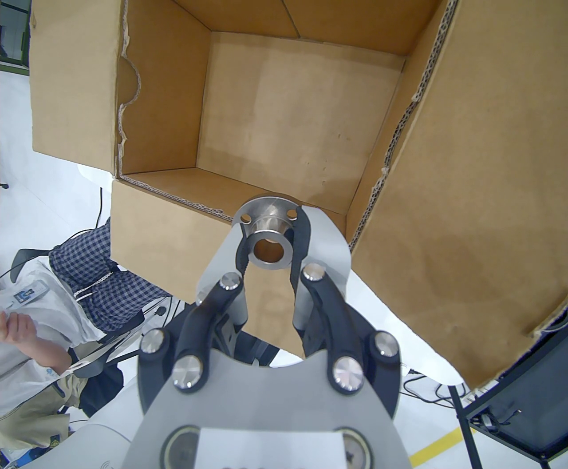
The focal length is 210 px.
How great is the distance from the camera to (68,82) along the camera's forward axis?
0.732 ft

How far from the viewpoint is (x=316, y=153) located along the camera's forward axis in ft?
1.05

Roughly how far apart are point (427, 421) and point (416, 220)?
1599mm

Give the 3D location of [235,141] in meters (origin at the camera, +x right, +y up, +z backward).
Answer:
(-0.067, 0.142, -0.357)

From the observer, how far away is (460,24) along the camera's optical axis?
0.376ft

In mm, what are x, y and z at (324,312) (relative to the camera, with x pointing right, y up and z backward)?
(17, -30, -73)

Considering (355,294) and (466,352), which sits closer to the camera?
(466,352)

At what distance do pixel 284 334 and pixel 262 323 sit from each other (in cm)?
2.7

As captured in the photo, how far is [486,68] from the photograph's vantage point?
0.335 ft

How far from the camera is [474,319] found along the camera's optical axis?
104 millimetres

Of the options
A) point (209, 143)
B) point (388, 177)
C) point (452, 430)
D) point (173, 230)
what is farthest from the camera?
point (452, 430)

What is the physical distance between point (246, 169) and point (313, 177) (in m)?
0.12

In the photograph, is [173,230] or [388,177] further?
[173,230]

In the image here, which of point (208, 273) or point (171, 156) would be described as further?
point (171, 156)

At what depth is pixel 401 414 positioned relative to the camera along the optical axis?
1.08 m

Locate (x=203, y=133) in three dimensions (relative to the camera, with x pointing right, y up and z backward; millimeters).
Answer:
(-125, 164, -372)

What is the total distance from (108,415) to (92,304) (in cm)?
59.3

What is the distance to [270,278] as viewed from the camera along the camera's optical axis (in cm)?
22.4

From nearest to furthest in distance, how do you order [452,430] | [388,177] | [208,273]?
[208,273] < [388,177] < [452,430]

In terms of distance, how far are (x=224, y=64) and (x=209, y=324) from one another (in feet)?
1.27

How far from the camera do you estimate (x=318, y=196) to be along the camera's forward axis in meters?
0.34

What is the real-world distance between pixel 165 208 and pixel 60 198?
6.737ft

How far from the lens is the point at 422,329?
130 mm
